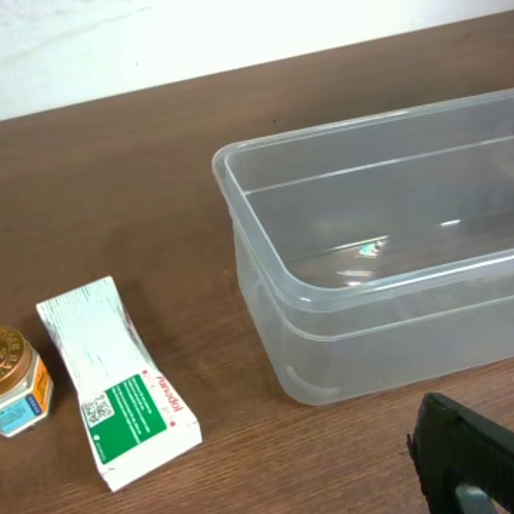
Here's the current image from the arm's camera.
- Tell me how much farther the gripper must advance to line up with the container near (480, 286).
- ~4.1 in.
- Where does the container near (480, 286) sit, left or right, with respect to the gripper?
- Right.
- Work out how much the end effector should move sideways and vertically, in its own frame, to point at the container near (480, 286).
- 4.9 in to the right / 1.0 in down.
